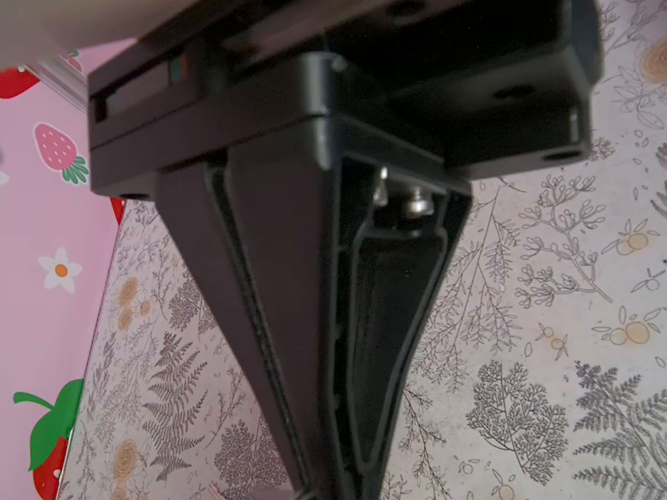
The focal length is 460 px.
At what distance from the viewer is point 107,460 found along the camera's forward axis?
1.606ft

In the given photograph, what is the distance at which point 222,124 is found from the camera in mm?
79

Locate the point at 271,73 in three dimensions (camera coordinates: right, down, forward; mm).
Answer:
(-10, -26, 72)

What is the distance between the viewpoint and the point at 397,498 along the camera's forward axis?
32.1 centimetres

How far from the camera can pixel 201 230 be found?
0.09 m

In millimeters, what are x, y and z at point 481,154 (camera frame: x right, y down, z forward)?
(31, -19, 103)

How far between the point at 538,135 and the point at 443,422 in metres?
0.27

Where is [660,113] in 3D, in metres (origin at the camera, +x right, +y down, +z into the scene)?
(0.226, -0.088, 0.346)

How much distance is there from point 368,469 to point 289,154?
6.8cm

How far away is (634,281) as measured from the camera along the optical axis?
0.31 m

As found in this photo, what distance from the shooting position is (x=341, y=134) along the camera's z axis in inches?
2.80

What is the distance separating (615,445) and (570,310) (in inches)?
3.18

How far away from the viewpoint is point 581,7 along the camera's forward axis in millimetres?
74

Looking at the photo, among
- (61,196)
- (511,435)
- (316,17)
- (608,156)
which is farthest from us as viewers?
(61,196)

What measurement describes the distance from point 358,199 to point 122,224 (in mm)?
702

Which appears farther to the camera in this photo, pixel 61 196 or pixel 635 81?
pixel 61 196

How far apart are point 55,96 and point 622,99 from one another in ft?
2.44

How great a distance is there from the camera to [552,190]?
36.2 centimetres

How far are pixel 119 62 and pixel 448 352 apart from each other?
0.30 m

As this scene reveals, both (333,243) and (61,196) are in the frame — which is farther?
(61,196)

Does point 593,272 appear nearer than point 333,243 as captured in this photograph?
No

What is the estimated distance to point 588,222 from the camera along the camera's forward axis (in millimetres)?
339

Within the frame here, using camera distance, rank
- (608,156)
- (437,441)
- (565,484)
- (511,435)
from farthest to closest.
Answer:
(608,156), (437,441), (511,435), (565,484)
